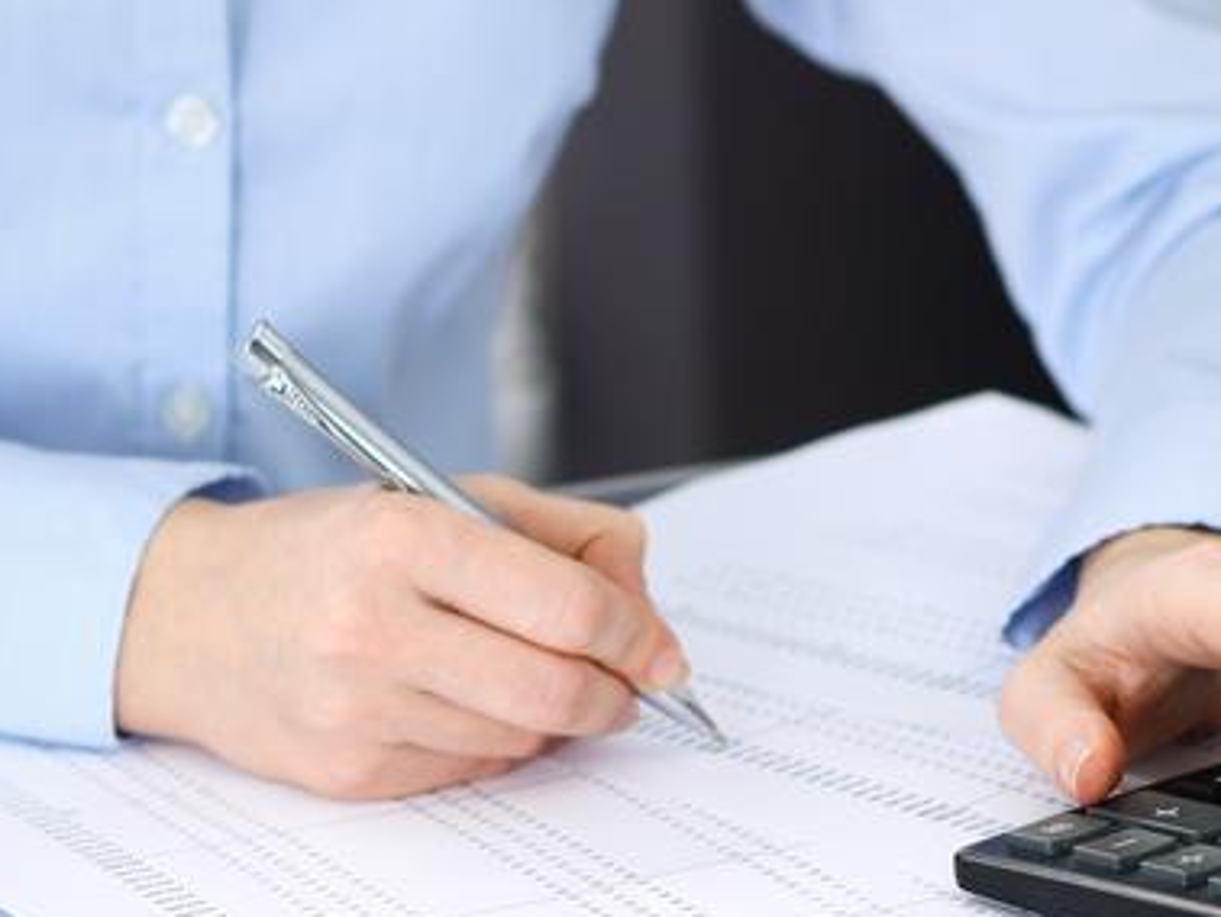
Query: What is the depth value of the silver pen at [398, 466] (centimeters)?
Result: 109.9 centimeters
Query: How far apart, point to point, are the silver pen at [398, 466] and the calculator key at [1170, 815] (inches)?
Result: 7.9 inches
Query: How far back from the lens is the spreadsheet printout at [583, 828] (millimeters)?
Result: 1051 millimeters
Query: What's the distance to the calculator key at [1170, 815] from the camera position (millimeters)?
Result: 994 millimeters
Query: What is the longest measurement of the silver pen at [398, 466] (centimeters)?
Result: 13.1 centimeters
